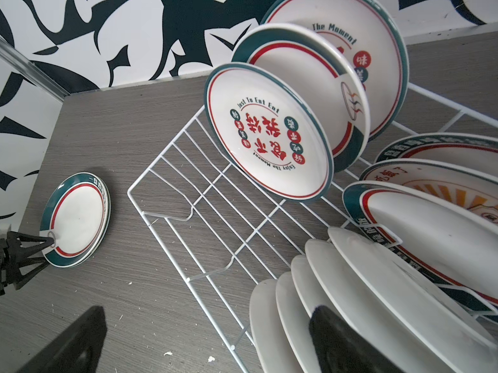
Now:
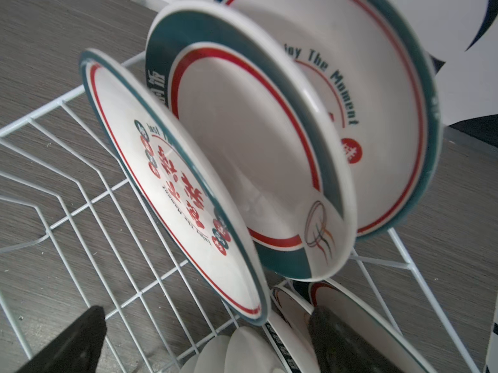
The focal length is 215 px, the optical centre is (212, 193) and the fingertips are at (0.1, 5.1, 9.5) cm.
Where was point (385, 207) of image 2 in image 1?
[397, 76]
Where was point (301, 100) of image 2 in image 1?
[312, 40]
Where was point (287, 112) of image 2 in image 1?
[308, 52]
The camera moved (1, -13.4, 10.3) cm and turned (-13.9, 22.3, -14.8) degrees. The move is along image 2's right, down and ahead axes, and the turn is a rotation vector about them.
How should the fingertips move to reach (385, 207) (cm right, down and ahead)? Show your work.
Same point in image 1: (397, 76)
Lens distortion: small, but non-square pixels can throw off triangulation
Depth by eye ≈ 13.7 cm
Right of the camera = (x − centre x) × depth ÷ focal length = (385 − 212) × 13.7 ÷ 215 = 11.0 cm
Down from the camera = (y − centre y) × depth ÷ focal length = (207 − 193) × 13.7 ÷ 215 = 0.9 cm
Offset = (right, down, depth) − fingertips = (11.0, 0.9, 13.7) − (0.1, 5.1, 9.5) = (10.9, -4.2, 4.2) cm
Would closing now pinch that exact spot? no
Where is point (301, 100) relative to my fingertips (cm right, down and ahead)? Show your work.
Same point in image 1: (312, 40)
Lens distortion: small, but non-square pixels can throw off triangulation
Depth by eye ≈ 8.8 cm
Right of the camera ≈ 3.7 cm
Down from the camera ≈ -3.5 cm
Offset = (right, down, depth) − fingertips = (3.7, -3.5, 8.8) − (0.1, 5.1, 9.5) = (3.6, -8.6, -0.7) cm
Would closing now pinch that exact spot? no
